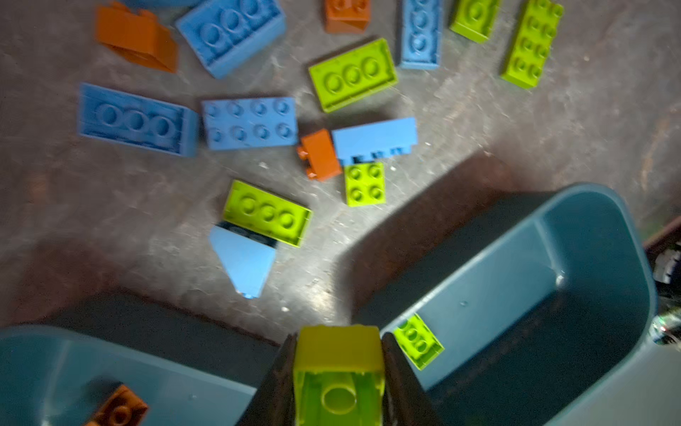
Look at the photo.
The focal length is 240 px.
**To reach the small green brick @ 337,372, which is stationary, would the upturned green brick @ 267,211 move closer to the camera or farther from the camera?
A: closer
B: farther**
A

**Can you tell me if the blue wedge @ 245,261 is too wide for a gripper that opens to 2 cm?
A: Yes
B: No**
A

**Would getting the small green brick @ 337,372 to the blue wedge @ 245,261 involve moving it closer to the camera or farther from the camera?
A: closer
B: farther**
B

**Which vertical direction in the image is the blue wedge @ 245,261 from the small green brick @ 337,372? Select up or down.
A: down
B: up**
B

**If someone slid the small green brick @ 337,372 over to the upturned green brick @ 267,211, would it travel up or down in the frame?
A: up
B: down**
A

